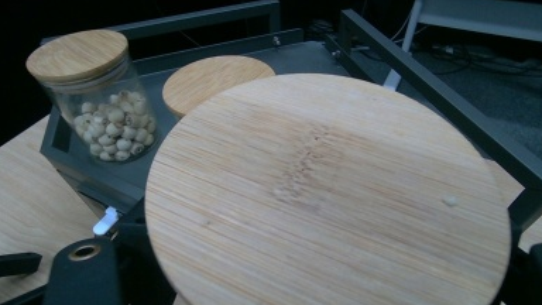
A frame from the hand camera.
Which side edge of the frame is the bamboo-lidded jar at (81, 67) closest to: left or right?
Left

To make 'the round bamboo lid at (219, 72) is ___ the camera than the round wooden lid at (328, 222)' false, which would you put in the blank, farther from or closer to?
Closer to

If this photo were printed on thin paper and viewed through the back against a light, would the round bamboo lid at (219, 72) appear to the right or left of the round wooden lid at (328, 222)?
Right

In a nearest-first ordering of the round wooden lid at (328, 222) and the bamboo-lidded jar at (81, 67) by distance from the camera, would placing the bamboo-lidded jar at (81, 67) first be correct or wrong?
Wrong

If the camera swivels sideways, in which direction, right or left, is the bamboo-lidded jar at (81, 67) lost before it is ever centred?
Right

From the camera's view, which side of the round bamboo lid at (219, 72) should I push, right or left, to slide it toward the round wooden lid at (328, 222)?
Left

